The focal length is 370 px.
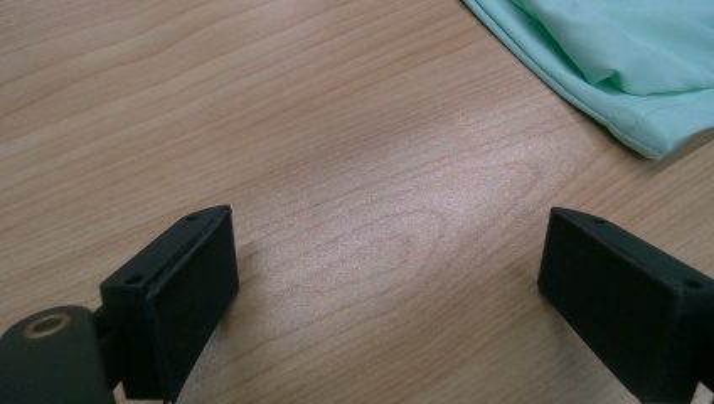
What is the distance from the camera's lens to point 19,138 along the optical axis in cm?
12.3

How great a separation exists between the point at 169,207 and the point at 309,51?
0.078m

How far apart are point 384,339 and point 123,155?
0.102m

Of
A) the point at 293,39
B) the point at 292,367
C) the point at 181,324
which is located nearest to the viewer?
the point at 181,324

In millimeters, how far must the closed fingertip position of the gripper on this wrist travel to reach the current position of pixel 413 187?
15

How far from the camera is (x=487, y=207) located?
11.2 cm

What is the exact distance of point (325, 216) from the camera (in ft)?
0.364

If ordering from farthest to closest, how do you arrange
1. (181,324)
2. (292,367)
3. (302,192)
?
(302,192) > (292,367) > (181,324)

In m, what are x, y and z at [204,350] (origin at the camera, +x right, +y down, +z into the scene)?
(-0.040, 0.039, 0.095)

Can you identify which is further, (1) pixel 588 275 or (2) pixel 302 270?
(2) pixel 302 270

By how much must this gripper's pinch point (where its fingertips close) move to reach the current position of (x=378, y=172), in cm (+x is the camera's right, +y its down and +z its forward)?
(-0.3, -1.7, 0.4)

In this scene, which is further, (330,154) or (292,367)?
(330,154)

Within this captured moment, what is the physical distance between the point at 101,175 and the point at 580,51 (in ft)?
0.553

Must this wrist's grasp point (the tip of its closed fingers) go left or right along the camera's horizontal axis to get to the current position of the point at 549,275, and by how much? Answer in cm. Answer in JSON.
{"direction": "right", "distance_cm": 3.7}

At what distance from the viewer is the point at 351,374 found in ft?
0.302

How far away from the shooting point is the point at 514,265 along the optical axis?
105 millimetres

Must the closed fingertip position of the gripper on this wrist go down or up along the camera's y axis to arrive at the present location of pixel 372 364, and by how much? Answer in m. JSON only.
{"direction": "down", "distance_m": 0.034}

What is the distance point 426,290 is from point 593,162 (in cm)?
7.3

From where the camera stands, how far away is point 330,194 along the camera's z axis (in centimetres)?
11.4

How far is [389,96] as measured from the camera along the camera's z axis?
131 millimetres

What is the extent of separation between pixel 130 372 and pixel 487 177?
0.104 m

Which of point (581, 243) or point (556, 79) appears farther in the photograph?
point (556, 79)

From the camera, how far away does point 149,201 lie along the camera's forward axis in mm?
113

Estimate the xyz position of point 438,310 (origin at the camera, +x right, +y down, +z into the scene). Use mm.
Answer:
(22, 29, 99)

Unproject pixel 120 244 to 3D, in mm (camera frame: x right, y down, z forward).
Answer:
(-70, 13, 107)

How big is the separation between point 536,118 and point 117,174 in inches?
5.62

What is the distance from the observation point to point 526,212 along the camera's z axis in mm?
112
